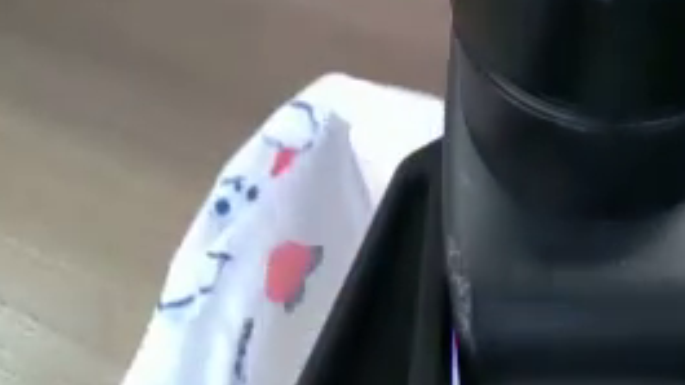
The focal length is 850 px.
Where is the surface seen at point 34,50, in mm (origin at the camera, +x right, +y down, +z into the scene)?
(-194, -92, 588)

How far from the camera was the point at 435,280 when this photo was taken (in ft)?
0.322

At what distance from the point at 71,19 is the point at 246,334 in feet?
1.191

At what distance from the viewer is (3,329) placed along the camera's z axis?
431 millimetres

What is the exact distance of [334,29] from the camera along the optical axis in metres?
0.560

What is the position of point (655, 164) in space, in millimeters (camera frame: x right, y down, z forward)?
(29, -3, 75)

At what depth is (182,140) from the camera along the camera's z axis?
0.506 metres

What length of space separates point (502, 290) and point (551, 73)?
2.8cm

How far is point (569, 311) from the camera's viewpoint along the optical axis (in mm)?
86

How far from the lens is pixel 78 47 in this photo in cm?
58.4

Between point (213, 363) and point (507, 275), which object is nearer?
point (507, 275)

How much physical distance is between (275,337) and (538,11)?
1.037ft

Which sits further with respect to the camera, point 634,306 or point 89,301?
point 89,301

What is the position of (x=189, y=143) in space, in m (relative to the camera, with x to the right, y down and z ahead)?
(-0.084, -0.028, 0.502)

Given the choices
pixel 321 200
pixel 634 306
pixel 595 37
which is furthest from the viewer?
pixel 321 200

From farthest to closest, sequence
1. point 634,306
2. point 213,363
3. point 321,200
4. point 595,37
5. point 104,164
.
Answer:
point 104,164
point 321,200
point 213,363
point 634,306
point 595,37

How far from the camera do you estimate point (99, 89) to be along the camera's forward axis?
552 millimetres

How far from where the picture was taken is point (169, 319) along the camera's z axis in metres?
0.281

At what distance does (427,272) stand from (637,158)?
1.30 inches

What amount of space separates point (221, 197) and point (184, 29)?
11.78 inches

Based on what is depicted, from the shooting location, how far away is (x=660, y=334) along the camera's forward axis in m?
0.085

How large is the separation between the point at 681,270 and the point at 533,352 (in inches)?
0.72

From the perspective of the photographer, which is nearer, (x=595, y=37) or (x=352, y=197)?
(x=595, y=37)
